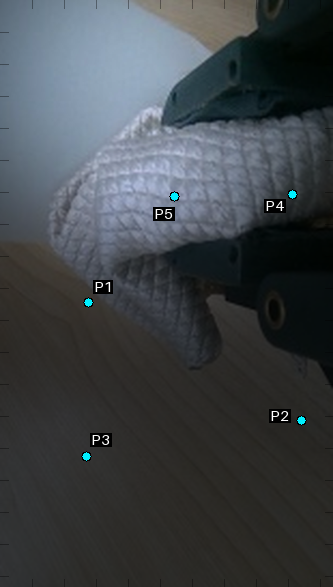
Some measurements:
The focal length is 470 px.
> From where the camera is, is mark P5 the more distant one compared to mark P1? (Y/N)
N
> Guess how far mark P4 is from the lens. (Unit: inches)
3.0
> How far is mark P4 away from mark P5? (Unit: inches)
0.8
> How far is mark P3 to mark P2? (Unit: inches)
4.5
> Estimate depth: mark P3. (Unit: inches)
9.3
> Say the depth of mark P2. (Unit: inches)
6.6
